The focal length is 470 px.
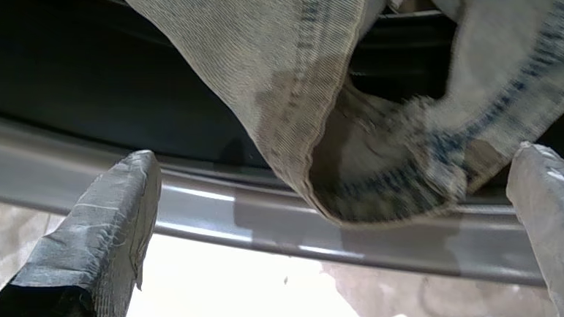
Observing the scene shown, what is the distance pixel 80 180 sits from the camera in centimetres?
29.2

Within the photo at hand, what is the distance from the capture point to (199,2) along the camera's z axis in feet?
0.616

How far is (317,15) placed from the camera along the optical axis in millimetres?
169

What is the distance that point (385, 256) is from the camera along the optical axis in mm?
284

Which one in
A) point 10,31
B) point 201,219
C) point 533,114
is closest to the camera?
point 533,114

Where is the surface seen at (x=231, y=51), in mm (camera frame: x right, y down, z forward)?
(-20, -43, 192)

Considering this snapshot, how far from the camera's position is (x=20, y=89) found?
0.227 m

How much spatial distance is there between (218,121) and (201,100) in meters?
0.014

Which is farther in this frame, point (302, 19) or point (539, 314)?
point (539, 314)

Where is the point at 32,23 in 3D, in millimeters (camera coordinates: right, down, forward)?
(-118, -64, 229)

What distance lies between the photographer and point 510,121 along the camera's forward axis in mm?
170

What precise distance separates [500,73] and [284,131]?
0.085m

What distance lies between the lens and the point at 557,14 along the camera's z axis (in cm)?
17.0

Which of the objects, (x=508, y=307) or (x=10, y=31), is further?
(x=508, y=307)

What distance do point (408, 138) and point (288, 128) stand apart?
49 millimetres

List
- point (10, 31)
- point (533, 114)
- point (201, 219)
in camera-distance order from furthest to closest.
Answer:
point (201, 219), point (10, 31), point (533, 114)

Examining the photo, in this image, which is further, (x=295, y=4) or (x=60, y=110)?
(x=60, y=110)

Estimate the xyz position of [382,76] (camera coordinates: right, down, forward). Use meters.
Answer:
(0.050, -0.040, 0.234)

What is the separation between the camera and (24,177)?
0.287m

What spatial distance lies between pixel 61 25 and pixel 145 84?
0.048 metres

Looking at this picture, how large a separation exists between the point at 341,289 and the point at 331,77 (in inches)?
17.97

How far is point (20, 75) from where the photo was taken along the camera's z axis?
22.7cm

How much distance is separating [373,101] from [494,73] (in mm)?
48
